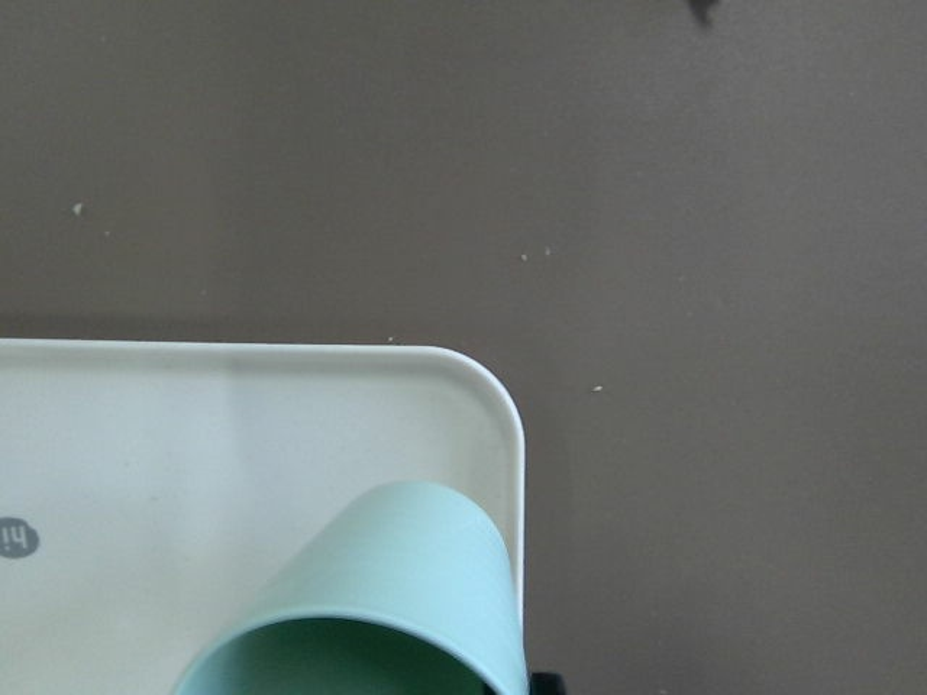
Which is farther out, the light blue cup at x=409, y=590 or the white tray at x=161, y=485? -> white tray
